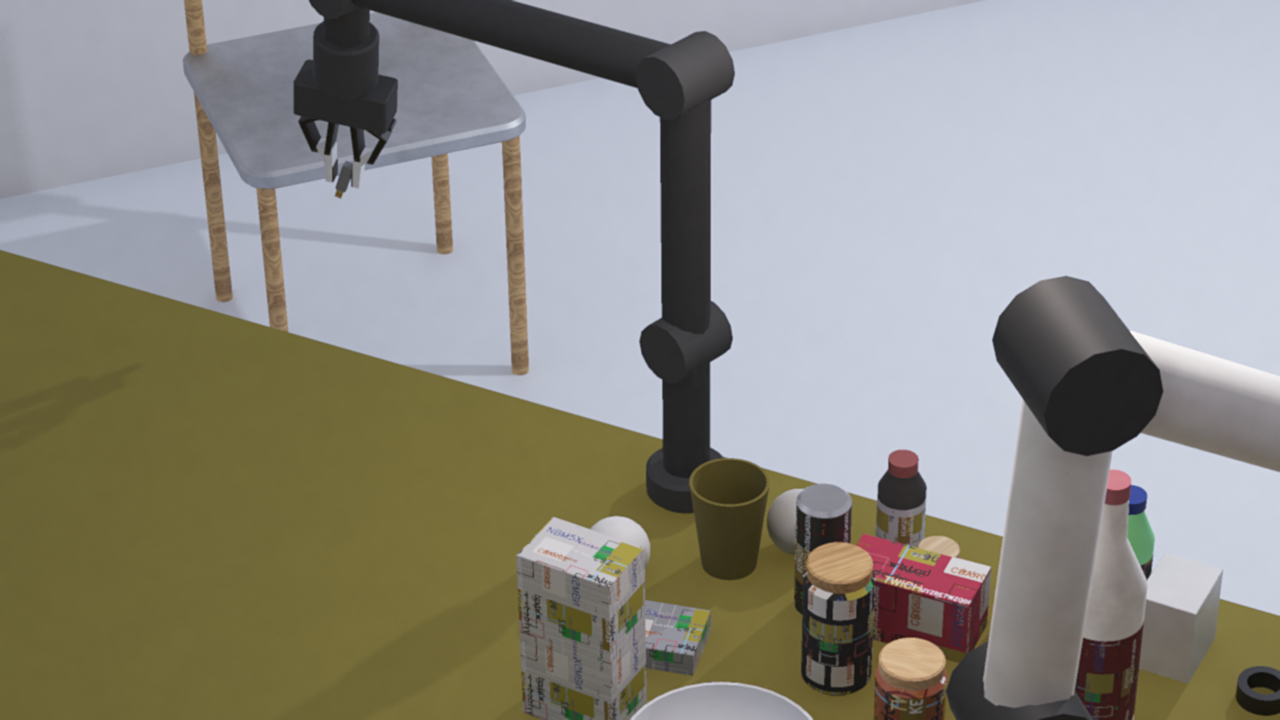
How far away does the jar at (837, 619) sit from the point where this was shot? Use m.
2.86 m.
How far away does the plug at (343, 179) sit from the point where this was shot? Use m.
3.39 m.
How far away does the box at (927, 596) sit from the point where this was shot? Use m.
2.93 m.
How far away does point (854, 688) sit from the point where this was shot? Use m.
2.91 m.
